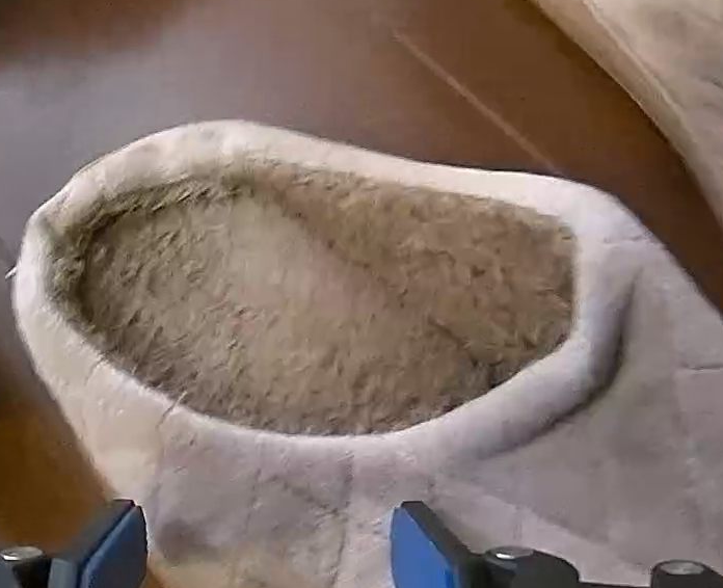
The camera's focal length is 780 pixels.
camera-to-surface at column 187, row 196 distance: 7.8 inches
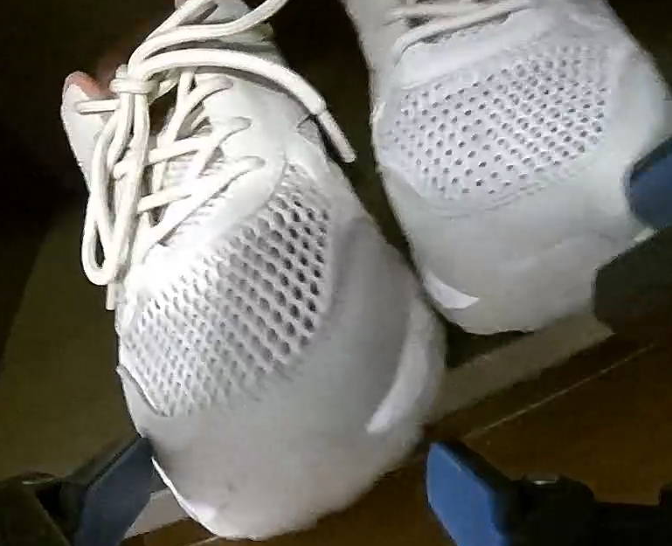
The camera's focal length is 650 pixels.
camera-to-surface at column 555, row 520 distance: 3.5 inches
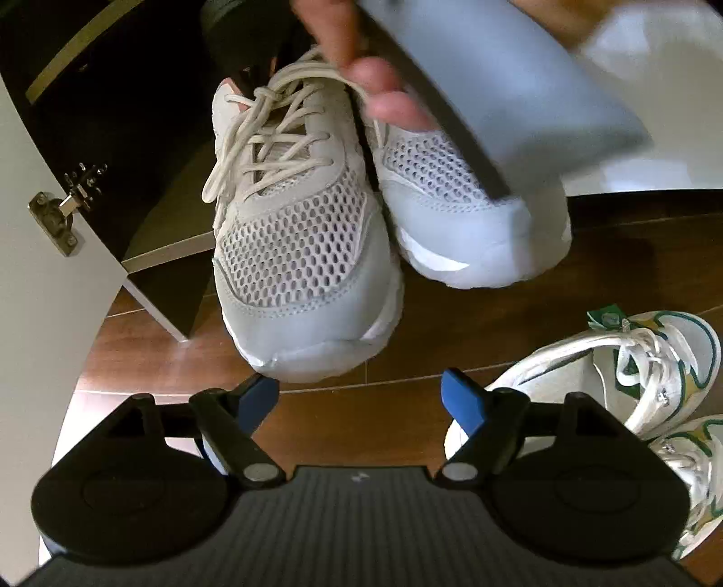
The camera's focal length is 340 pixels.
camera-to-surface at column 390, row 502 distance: 2.1 inches
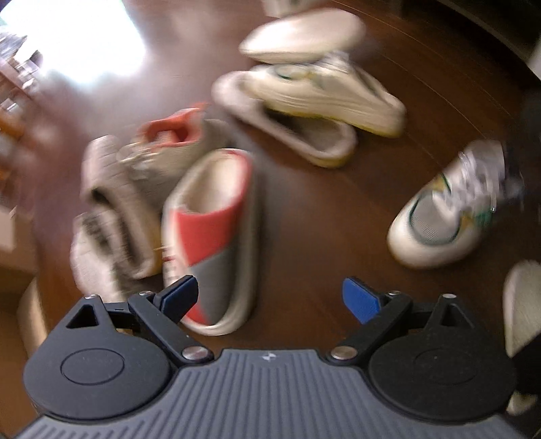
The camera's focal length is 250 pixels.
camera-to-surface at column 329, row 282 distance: 12.5 inches
